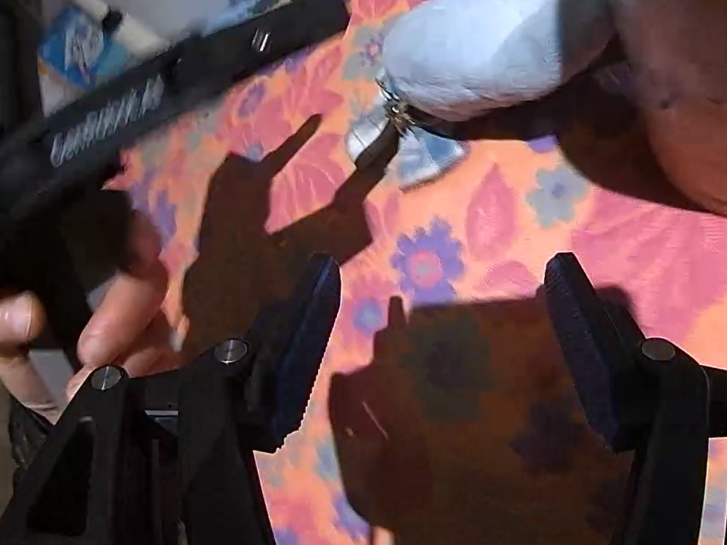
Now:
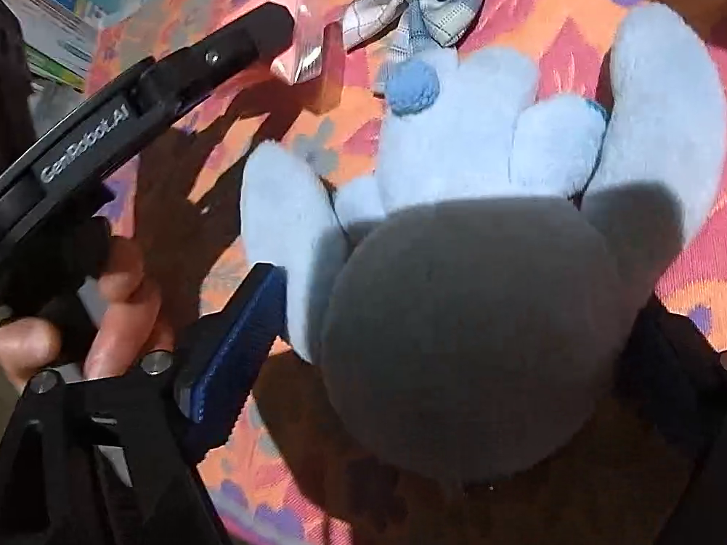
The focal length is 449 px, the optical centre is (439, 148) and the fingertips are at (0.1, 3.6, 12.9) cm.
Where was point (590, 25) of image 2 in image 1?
[509, 169]
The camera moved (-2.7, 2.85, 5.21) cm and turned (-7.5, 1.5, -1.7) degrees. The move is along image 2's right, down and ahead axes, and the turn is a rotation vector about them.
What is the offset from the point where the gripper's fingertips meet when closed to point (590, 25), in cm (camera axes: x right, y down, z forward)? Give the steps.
In image 1: (509, 169)
Lens distortion: too large to triangulate
Depth ≈ 15.1 cm
Right of the camera ≈ 5.4 cm
Down from the camera ≈ -4.5 cm
From the fingertips = (right, down, depth) - fingertips = (5.4, -4.5, 15.1) - (0.1, 3.6, 12.9) = (5.3, -8.1, 2.2) cm
Between the fingers? no
